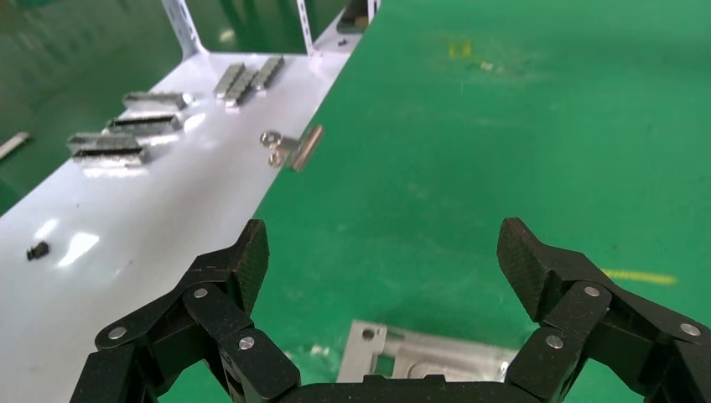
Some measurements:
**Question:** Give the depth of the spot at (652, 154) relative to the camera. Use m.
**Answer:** 0.354 m

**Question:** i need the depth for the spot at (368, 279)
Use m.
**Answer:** 0.287 m

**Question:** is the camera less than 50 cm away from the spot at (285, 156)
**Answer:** yep

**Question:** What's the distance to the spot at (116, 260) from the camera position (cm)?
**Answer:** 46.4 cm

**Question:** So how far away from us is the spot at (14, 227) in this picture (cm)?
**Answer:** 52.0 cm

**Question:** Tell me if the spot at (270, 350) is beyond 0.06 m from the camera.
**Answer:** yep

